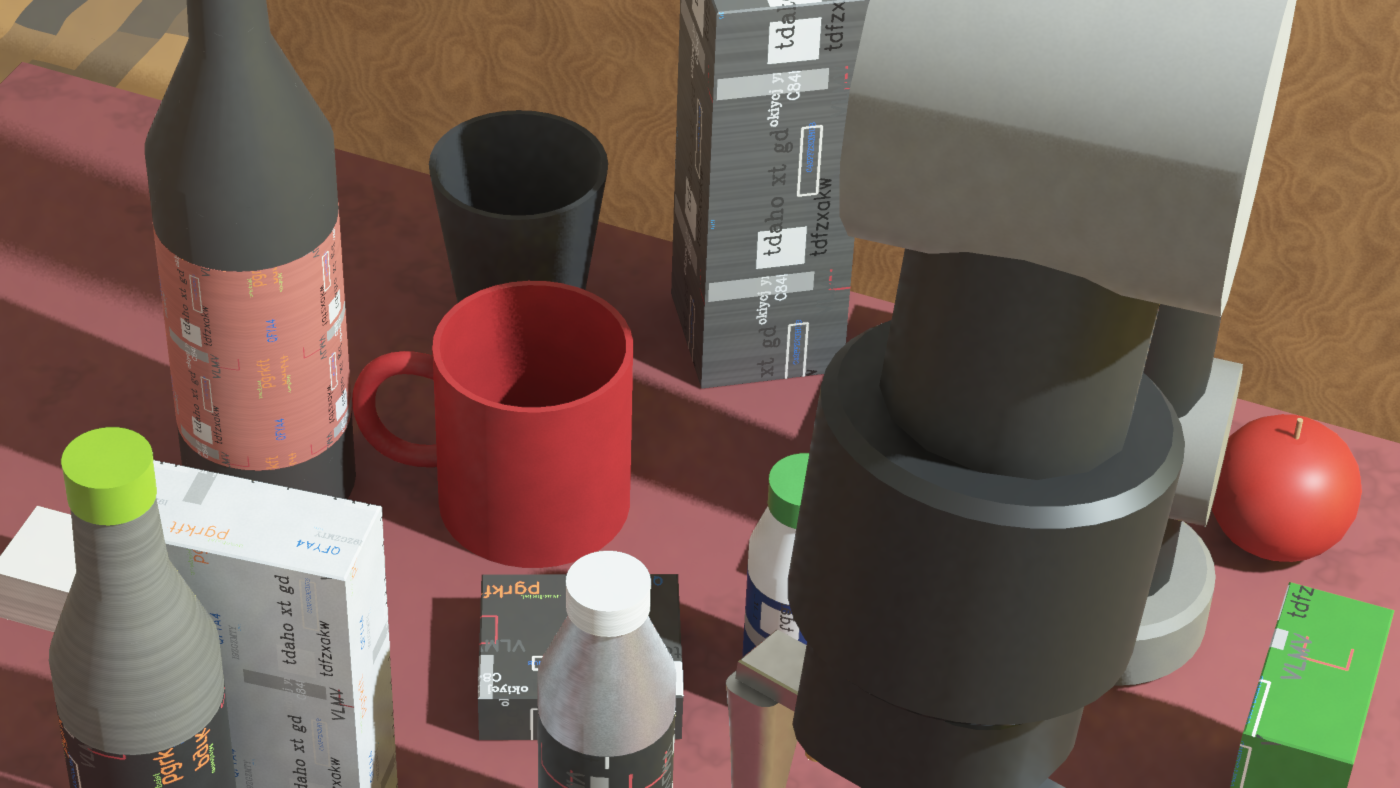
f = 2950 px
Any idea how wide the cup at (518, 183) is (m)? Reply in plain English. The real width of the cup at (518, 183) is roughly 0.07 m.
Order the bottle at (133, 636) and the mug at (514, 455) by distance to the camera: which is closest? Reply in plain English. Between the bottle at (133, 636) and the mug at (514, 455), the one that comes first in depth is the bottle.
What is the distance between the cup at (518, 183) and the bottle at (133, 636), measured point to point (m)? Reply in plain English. Measured in 3D, the distance from the cup at (518, 183) to the bottle at (133, 636) is 0.43 m.
